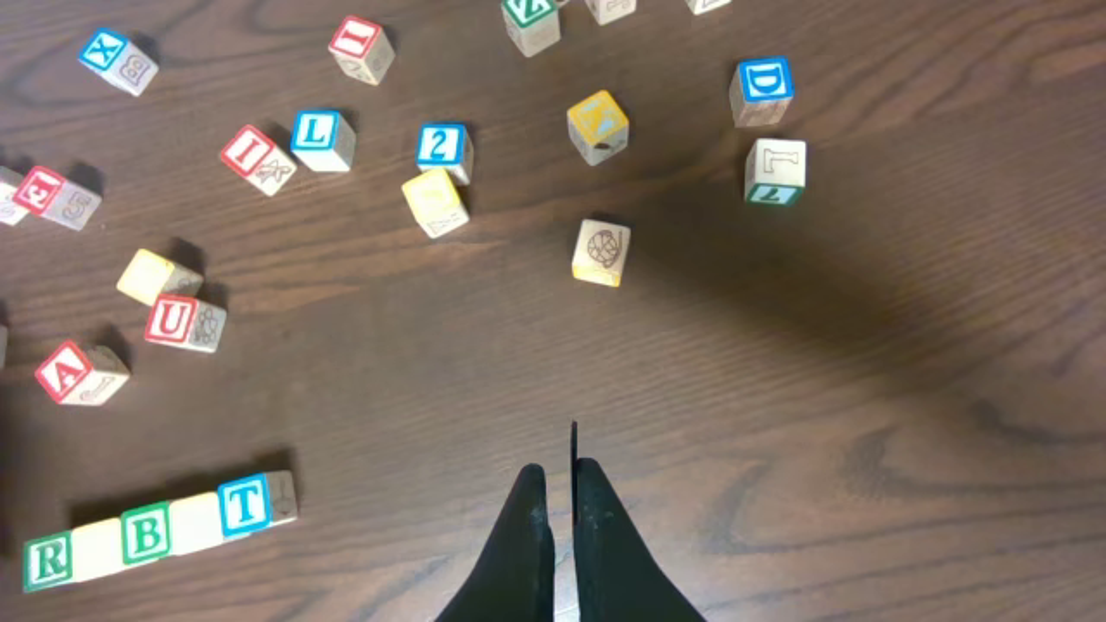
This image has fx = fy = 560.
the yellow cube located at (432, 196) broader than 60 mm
No.

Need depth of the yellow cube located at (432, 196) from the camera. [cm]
35.5 cm.

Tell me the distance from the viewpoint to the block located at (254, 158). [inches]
14.6 in.

